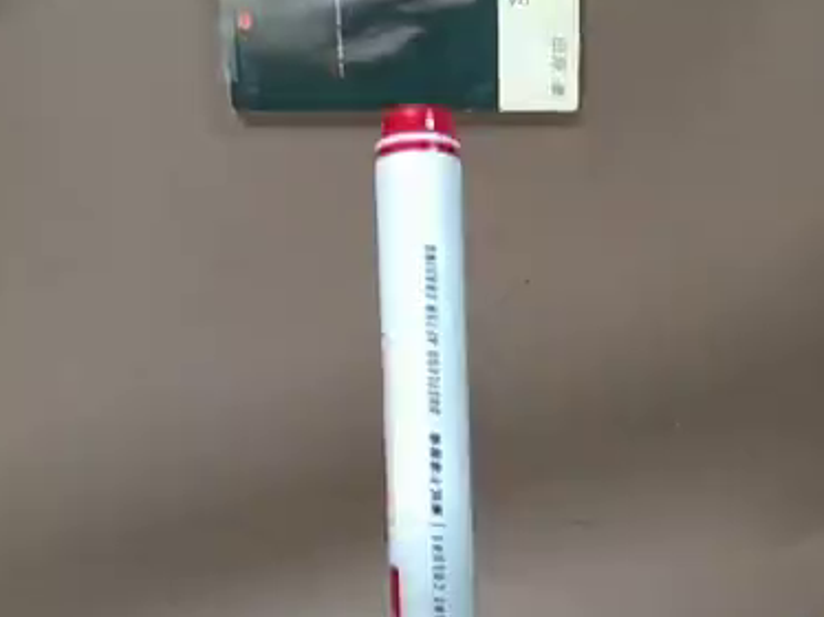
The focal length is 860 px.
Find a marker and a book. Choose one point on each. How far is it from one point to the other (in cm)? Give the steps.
Marker: pixel (415, 157), depth ≈ 14.7 cm
Book: pixel (362, 1), depth ≈ 49.4 cm
Difference in the image plane ≈ 21.0 cm
Depth difference = 49.4 − 14.7 = 34.7 cm
Total distance = √(difference in the image plane² + depth difference²) = √(21.0² + 34.7²) = 40.6 cm
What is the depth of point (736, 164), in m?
0.576
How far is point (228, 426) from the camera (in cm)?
57.6
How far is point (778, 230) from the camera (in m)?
0.597
